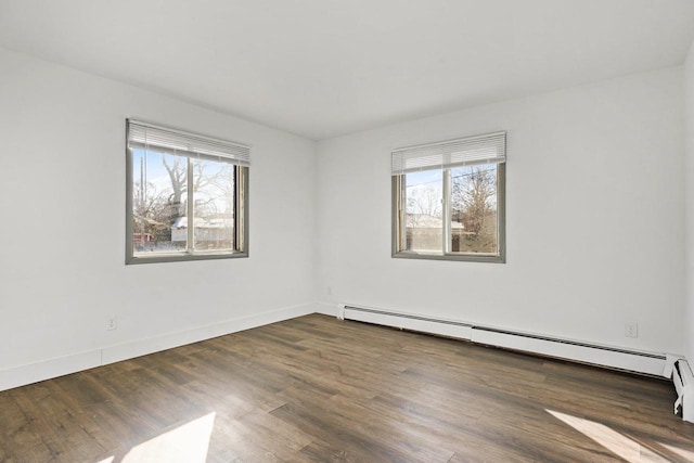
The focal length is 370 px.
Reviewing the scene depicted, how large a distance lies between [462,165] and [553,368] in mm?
2185

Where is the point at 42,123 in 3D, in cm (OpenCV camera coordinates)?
(-243, -87, 294)

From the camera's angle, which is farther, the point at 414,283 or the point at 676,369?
the point at 414,283

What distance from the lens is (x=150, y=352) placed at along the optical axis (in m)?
3.57

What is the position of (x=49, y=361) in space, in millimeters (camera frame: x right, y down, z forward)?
(-2380, 1040, 2938)

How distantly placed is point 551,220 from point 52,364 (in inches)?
178

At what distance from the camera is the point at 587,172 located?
335cm

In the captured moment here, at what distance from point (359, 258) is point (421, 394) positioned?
8.24ft

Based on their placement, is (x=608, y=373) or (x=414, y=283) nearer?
(x=608, y=373)

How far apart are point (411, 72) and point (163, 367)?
11.0ft

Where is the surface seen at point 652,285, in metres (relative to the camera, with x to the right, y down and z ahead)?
(2.55, 0.45, 3.07)

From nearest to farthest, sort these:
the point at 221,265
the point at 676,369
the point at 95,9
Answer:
the point at 95,9, the point at 676,369, the point at 221,265

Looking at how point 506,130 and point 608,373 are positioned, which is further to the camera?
point 506,130

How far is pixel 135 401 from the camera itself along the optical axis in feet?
8.38

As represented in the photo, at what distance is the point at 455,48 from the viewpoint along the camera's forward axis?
8.96ft

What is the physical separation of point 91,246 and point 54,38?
64.0 inches

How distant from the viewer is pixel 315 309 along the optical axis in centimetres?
547

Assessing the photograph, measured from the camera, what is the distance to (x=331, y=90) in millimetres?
3553

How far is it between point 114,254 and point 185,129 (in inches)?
57.1

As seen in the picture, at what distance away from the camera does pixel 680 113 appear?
2.97 m

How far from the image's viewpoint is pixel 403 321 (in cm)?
445

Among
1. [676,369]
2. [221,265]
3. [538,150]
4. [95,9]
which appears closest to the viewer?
[95,9]

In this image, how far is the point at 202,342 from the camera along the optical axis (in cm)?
397
